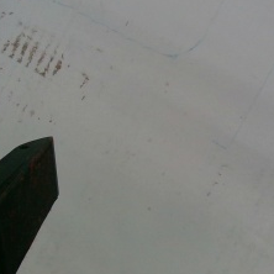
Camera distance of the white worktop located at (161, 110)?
Somewhere near 23.7cm.
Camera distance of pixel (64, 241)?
Somewhere near 23.9cm.
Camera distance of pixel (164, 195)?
Somewhere near 22.9cm.
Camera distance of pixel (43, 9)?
Somewhere near 26.4cm.
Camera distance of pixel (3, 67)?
Somewhere near 26.5cm.
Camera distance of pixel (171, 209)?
Somewhere near 22.8cm.
